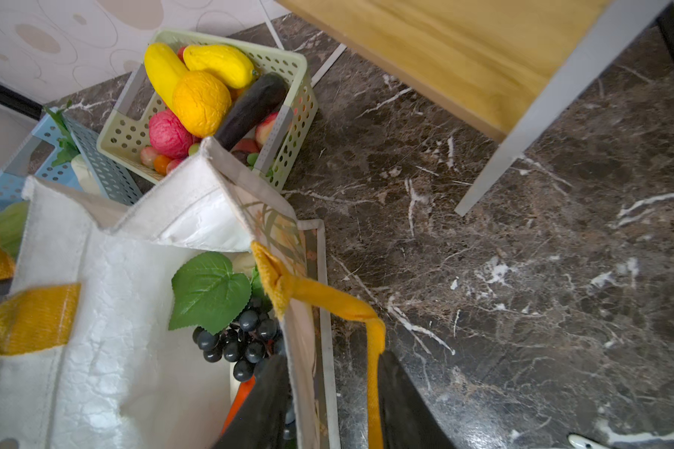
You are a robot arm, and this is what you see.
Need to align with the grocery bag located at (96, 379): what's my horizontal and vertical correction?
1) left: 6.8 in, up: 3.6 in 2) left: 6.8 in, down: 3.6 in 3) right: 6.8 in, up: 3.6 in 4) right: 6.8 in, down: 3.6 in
2)
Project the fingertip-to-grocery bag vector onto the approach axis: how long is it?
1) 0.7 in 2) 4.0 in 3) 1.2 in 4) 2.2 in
4)
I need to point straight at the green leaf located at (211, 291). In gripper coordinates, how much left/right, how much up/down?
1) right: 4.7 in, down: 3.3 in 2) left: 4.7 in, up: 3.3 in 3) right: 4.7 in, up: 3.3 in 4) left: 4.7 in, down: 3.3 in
4)
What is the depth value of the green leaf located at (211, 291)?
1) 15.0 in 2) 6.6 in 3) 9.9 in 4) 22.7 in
3)
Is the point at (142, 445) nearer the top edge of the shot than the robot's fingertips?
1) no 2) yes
1)
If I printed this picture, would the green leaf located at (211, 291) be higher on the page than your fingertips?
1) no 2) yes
2)
